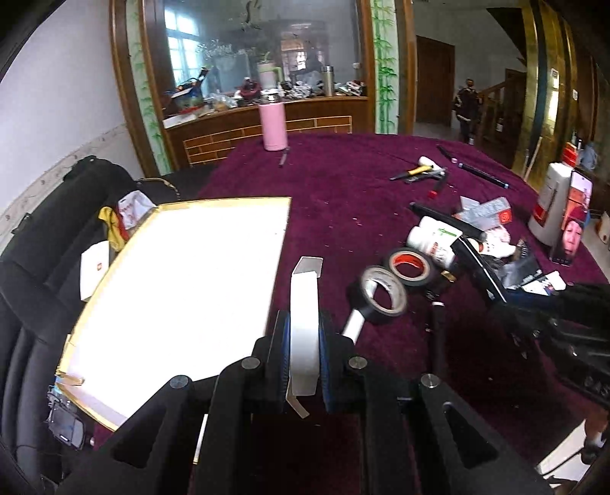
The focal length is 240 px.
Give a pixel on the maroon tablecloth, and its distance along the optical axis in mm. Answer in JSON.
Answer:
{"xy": [343, 198], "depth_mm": 392}

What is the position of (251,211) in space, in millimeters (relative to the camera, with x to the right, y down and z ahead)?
(-73, -63, 319)

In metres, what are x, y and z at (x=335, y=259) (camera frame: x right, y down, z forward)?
(0.039, 0.004, 0.286)

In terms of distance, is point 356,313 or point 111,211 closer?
point 356,313

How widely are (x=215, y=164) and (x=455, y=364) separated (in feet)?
4.422

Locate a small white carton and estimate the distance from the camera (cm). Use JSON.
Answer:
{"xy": [304, 320], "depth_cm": 10.9}

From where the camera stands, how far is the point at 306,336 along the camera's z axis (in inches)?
4.12

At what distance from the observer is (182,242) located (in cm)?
29.3

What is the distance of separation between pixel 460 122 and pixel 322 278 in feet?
11.401

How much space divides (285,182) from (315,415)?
1.350 ft

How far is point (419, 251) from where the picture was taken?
0.263m

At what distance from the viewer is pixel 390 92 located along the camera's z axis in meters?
1.121

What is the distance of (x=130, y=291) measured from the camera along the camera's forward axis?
0.238 meters

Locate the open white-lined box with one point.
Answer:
(183, 281)

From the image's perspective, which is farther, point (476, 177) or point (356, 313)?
point (476, 177)

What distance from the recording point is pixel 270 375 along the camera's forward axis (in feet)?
0.248

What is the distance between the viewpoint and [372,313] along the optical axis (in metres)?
0.199

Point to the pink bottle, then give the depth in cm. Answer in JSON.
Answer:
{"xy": [273, 127], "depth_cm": 56.6}

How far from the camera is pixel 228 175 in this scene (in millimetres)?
505

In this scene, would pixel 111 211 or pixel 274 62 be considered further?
pixel 274 62
